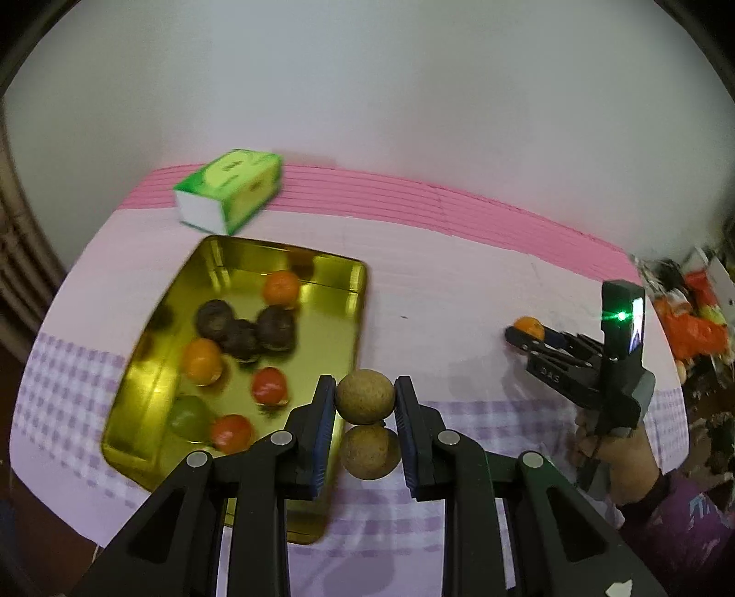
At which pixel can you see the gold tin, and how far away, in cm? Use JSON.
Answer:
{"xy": [138, 441], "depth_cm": 16.6}

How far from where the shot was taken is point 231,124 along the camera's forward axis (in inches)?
14.70

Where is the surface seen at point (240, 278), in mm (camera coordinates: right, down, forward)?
(-135, -37, 283)

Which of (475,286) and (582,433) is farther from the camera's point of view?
(475,286)

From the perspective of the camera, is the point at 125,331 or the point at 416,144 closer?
the point at 125,331

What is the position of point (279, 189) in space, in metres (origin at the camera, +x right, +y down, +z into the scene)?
(-0.130, -0.186, 0.387)

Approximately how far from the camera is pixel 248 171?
30.8cm

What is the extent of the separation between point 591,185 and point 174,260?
767 millimetres

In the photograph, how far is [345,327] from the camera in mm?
272

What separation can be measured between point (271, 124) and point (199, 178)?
0.19 meters

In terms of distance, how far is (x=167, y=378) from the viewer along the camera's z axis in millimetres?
207

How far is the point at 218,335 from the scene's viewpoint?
0.22 metres

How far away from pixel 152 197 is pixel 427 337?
1.597 ft

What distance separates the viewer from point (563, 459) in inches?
8.56

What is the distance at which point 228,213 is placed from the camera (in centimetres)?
29.5

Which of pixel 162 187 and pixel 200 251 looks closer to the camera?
pixel 200 251

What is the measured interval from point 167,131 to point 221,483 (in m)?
0.60

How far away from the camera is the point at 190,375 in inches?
7.59
